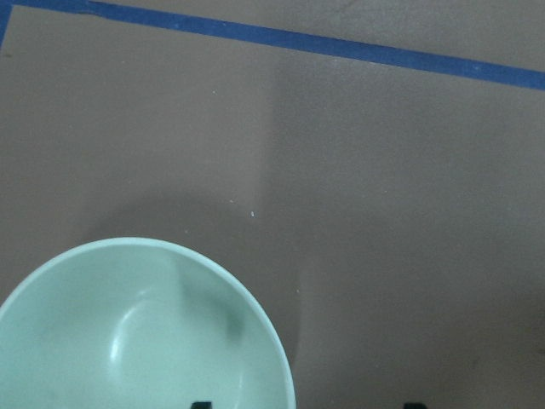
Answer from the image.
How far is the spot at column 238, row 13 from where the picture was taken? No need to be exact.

Depth: 0.23 m.

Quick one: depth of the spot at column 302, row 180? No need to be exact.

0.21 m.

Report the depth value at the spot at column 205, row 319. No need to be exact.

That's 0.20 m.

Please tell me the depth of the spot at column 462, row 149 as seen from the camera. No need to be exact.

The depth is 0.21 m.

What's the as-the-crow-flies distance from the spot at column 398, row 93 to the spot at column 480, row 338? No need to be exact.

0.13 m

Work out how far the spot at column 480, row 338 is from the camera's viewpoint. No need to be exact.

The depth is 0.20 m.

